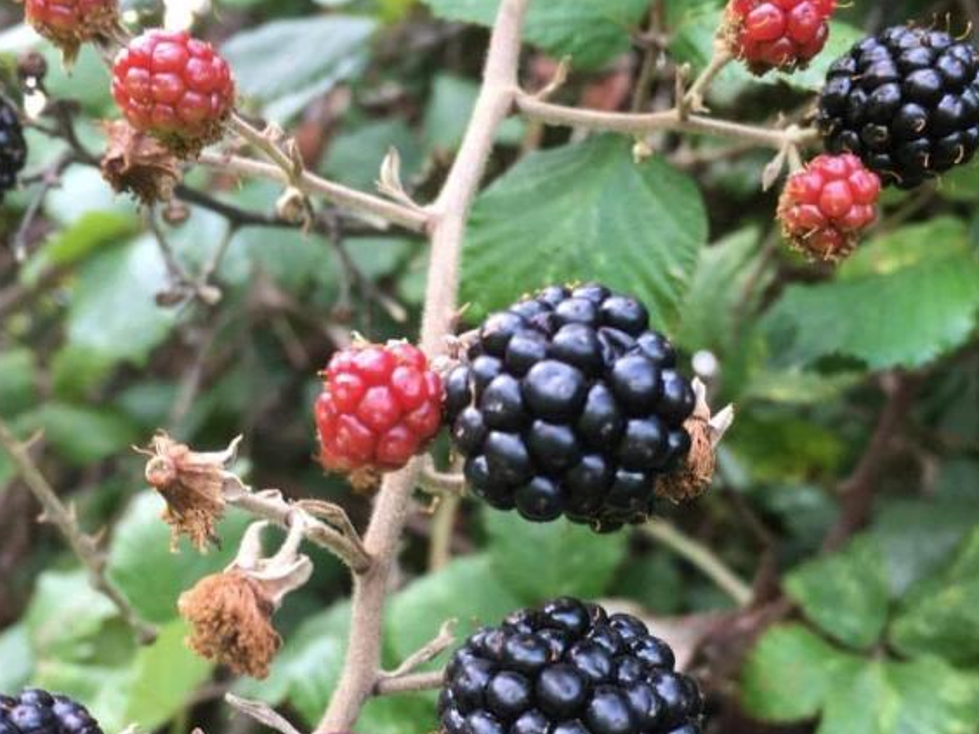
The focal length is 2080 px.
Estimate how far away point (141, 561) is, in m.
0.287
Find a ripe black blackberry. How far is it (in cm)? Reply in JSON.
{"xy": [575, 729], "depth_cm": 16.5}
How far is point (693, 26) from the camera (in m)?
0.231
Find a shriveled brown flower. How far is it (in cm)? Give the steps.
Pixel: (190, 488)
Edge pixels: (164, 431), (209, 547)
Span in pixels = √((209 − 164)² + (547 − 431)²) = 124 px
Actual span ≈ 1.0 cm
Distance from the camera = focal length × actual span ÷ span in pixels = 2080 × 1.0 ÷ 124 = 16.8 cm
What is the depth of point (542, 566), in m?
0.261
